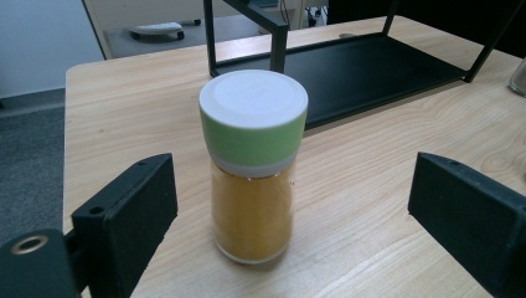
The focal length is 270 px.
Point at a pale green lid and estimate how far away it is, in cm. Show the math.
Location: (252, 101)
Endpoints: (202, 123), (304, 123)
Size in pixels = 304 - 202 = 102 px
Actual size ≈ 5.7 cm
Depth = focal length * actual size / size in pixels = 270 * 5.7 / 102 = 15.1 cm
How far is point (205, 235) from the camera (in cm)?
25.4
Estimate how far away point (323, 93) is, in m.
0.432
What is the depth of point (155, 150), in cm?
34.2
